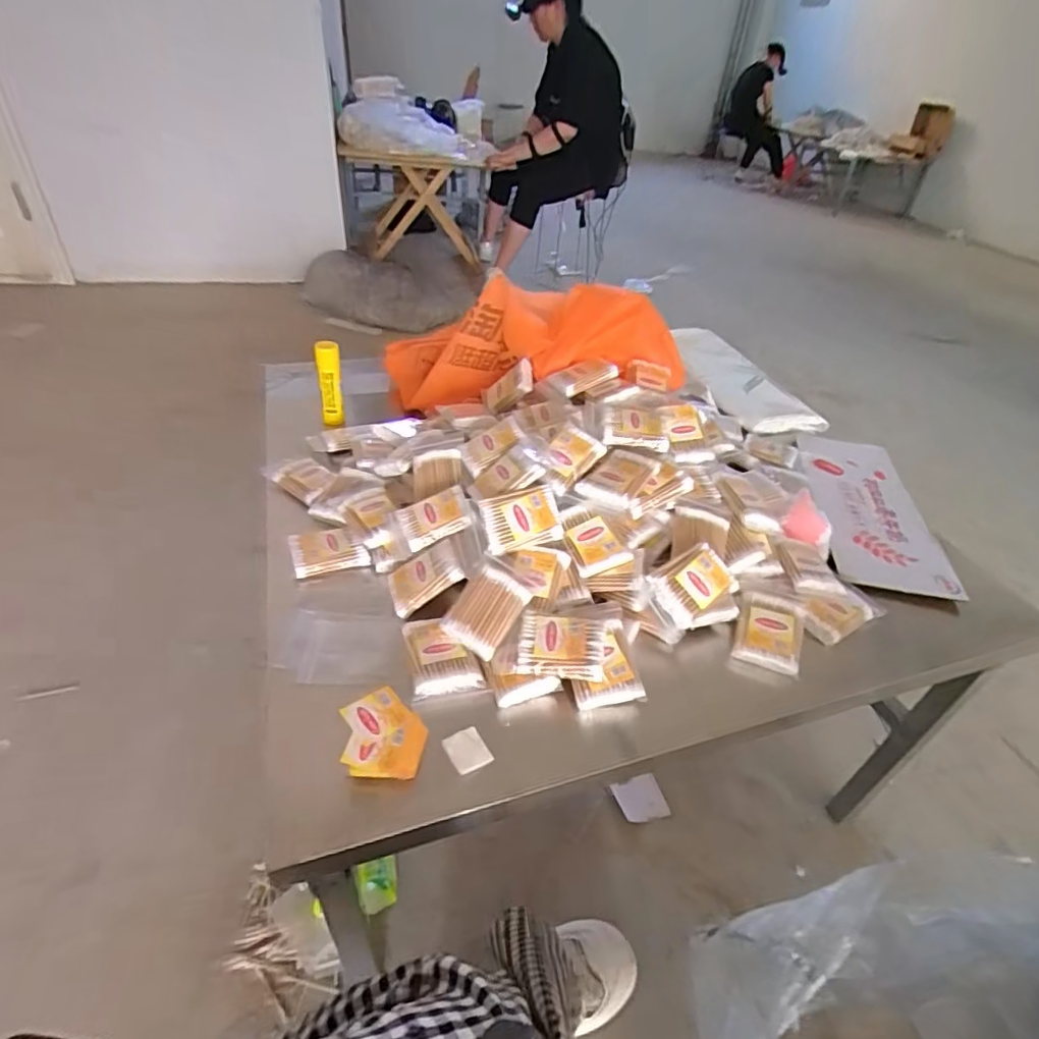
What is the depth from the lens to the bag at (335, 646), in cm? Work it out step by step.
Opposite edges: (271, 652), (396, 661)
Actual span across the line of sight ≈ 11.2 cm
Span in the image = √((396 − 271)² + (661 − 652)²) = 125 px
Focal length ≈ 580 px
Distance = focal length × actual span / span in the image = 580 × 11.2 / 125 = 52.0 cm
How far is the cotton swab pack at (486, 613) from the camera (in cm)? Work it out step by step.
Opposite edges: (512, 574), (463, 646)
Actual span across the line of sight ≈ 7.8 cm
Span in the image = √((512 − 463)² + (646 − 574)²) = 87 px
Distance = focal length × actual span / span in the image = 580 × 7.8 / 87 = 52.0 cm
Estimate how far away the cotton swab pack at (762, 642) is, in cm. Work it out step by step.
Opposite edges: (734, 628), (802, 644)
Actual span across the line of sight ≈ 6.6 cm
Span in the image = √((802 − 734)² + (644 − 628)²) = 70 px
Distance = focal length × actual span / span in the image = 580 × 6.6 / 70 = 54.7 cm
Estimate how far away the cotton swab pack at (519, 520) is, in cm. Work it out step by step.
Opposite edges: (483, 529), (559, 511)
Actual span across the line of sight ≈ 7.5 cm
Span in the image = √((559 − 483)² + (529 − 511)²) = 78 px
Distance = focal length × actual span / span in the image = 580 × 7.5 / 78 = 55.8 cm
